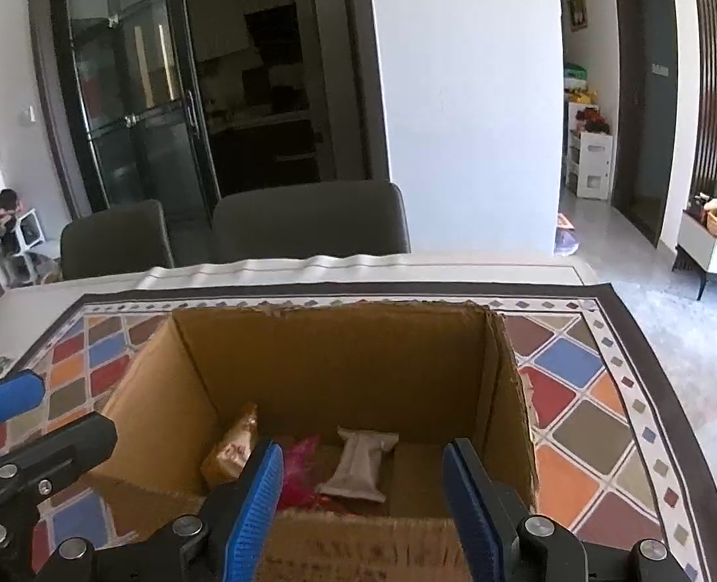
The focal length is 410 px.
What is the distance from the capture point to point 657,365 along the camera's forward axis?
1.207ft

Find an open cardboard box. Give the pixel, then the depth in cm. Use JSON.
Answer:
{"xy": [329, 360], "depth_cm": 28.2}

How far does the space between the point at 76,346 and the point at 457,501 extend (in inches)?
26.38

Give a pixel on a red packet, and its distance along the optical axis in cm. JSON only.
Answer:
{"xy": [301, 467], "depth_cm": 27.7}

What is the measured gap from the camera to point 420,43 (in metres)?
1.11

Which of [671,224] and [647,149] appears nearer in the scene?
[671,224]

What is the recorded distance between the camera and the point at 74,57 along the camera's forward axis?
4.328 ft

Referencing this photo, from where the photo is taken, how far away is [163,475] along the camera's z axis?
9.62 inches

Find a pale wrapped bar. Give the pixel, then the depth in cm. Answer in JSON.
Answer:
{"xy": [360, 462], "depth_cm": 28.8}

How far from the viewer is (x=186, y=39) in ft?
4.17

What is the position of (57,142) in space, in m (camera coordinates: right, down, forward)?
(-1.423, -0.762, 1.458)

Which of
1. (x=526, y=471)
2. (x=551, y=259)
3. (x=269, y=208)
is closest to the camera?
(x=526, y=471)

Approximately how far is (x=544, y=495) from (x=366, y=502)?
0.14 metres

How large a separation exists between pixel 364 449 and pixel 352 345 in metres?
0.09

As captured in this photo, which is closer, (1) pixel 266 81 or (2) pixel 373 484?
(2) pixel 373 484

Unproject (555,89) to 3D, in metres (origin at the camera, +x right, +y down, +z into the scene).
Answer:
(0.635, -0.680, 1.105)

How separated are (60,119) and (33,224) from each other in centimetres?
59.0

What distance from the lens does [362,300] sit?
1.845ft

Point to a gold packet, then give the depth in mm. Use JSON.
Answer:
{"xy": [231, 446], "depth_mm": 284}

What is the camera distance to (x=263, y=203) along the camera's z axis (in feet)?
2.40

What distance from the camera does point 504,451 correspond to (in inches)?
7.70
